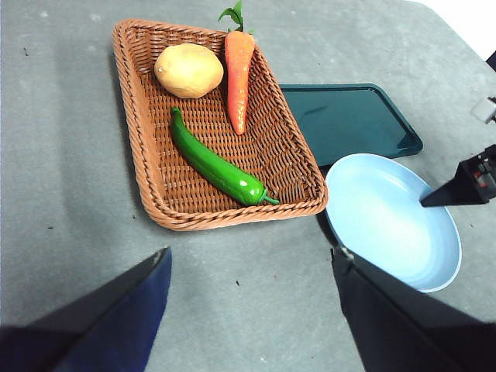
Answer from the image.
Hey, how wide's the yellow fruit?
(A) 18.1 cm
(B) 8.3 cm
B

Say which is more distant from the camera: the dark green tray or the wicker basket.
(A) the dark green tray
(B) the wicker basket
A

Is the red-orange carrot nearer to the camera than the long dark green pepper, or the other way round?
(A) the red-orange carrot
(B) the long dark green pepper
B

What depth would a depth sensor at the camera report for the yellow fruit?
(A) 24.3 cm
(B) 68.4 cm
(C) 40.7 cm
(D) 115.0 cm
C

